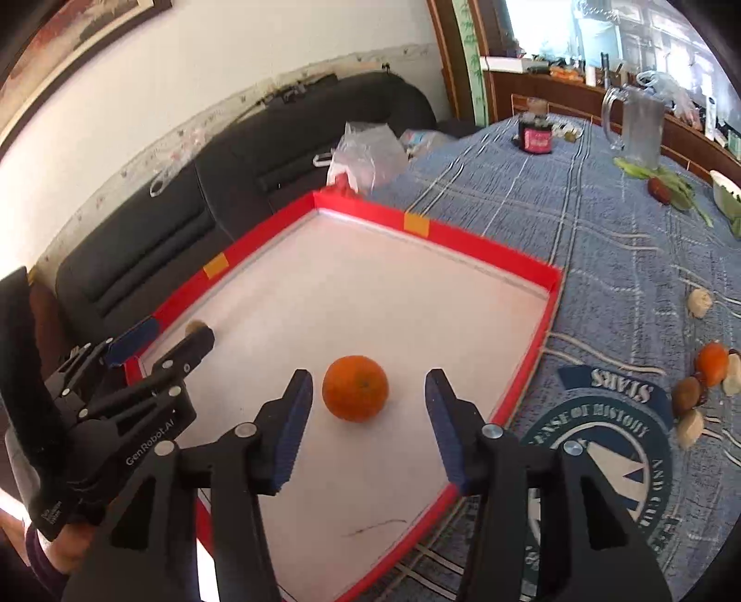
1. Compute the depth of the orange in camera coordinates. Measure in centimeters.
13.3 cm.
2. For my depth test, please say which of the blue checked tablecloth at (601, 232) and the dark jar is the farther object.
The dark jar.
3. Estimate the orange's real width, not how big it looks in the image. Measure in centimeters.
3.4 cm.
